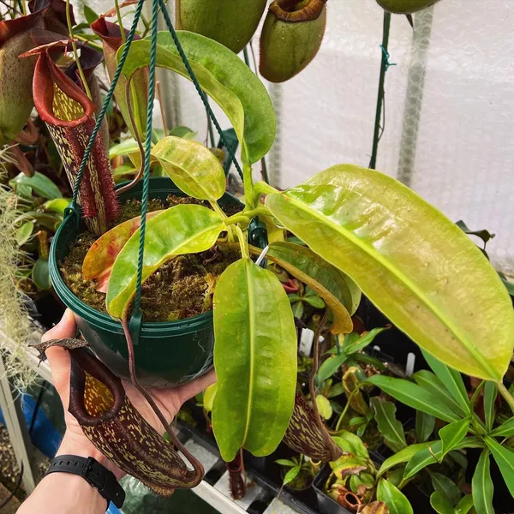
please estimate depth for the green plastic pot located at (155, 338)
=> roughly 611 mm
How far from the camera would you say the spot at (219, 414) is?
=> roughly 568 mm
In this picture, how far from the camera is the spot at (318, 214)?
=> roughly 547 mm
